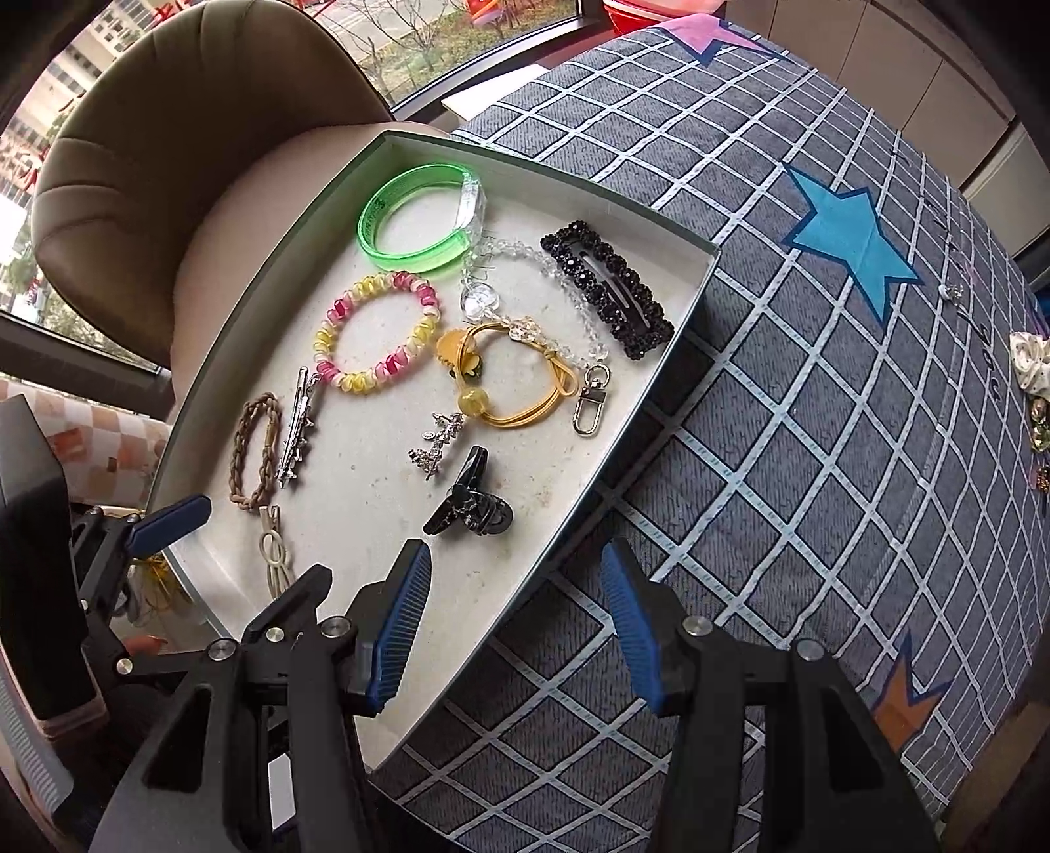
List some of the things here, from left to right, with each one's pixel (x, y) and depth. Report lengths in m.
brown braided bracelet: [267, 403]; 0.198 m
silver hair clip: [301, 409]; 0.191 m
white shallow box: [357, 495]; 0.187 m
green plastic bracelet: [398, 190]; 0.204 m
silver hair clip: [449, 427]; 0.180 m
clear beaded strap: [479, 302]; 0.187 m
black hair claw clip: [482, 512]; 0.163 m
black beaded hair clip: [628, 306]; 0.175 m

